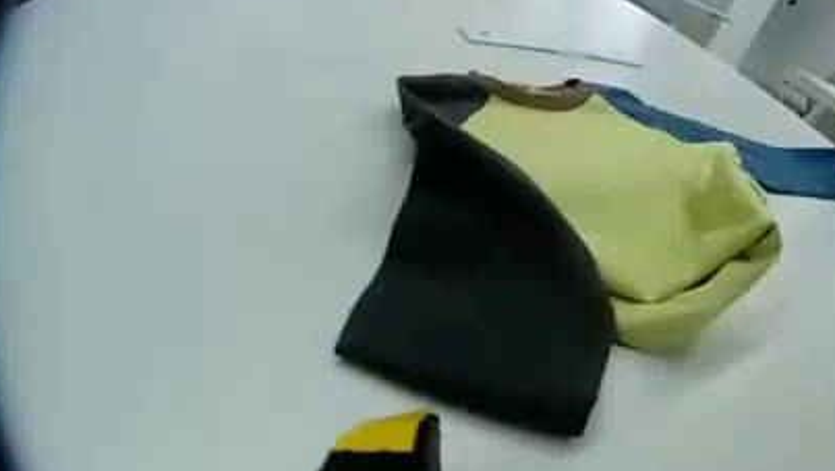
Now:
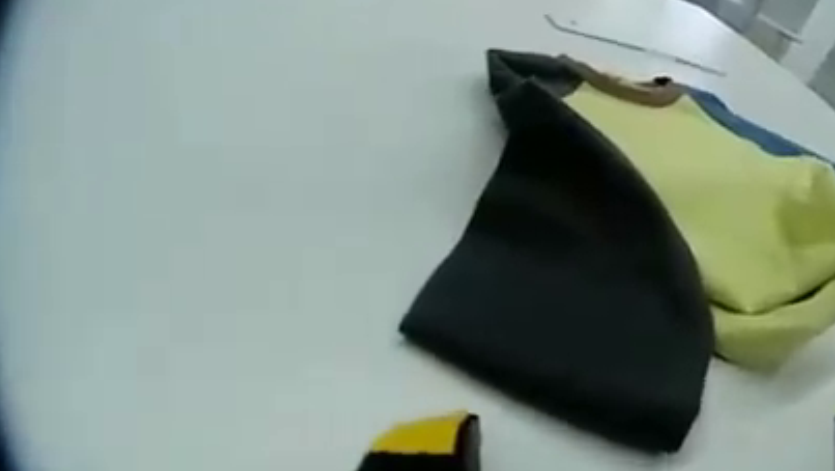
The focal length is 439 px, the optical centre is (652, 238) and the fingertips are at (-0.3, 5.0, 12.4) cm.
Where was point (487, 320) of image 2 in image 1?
[410, 336]
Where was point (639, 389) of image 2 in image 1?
[546, 383]
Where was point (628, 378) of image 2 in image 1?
[534, 375]
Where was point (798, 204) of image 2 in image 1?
[699, 192]
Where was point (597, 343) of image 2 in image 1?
[506, 346]
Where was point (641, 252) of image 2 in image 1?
[541, 258]
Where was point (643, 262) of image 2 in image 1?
[544, 267]
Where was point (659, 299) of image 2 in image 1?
[561, 299]
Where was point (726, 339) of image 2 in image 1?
[627, 328]
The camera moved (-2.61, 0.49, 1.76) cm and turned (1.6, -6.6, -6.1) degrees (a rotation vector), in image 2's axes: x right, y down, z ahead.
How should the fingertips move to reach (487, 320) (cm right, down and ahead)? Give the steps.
Same point in image 1: (410, 336)
Lens distortion: too large to triangulate
Estimated depth ≈ 14.7 cm
Right of the camera ≈ -5.9 cm
Down from the camera ≈ 2.9 cm
From the fingertips = (right, down, depth) - fingertips = (-5.9, 2.9, 14.7) - (-0.3, 5.0, 12.4) = (-5.6, -2.1, 2.3) cm
Would the fingertips close on that exact spot? no
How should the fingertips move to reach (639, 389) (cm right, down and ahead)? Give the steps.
Same point in image 1: (546, 383)
Lens distortion: too large to triangulate
Estimated depth ≈ 15.3 cm
Right of the camera ≈ -0.5 cm
Down from the camera ≈ 5.5 cm
From the fingertips = (right, down, depth) - fingertips = (-0.5, 5.5, 15.3) - (-0.3, 5.0, 12.4) = (-0.2, 0.5, 2.9) cm
Would the fingertips close on that exact spot? no
